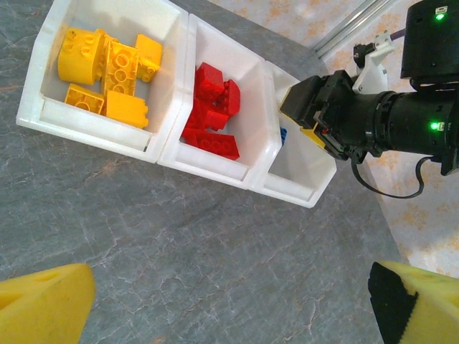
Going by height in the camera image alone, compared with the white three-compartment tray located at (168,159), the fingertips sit lower.
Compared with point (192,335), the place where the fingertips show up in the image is higher.
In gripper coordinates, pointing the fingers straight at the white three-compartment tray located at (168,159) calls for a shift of 62 millimeters to the left and 41 millimeters down.
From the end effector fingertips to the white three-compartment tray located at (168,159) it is 208 millimeters.
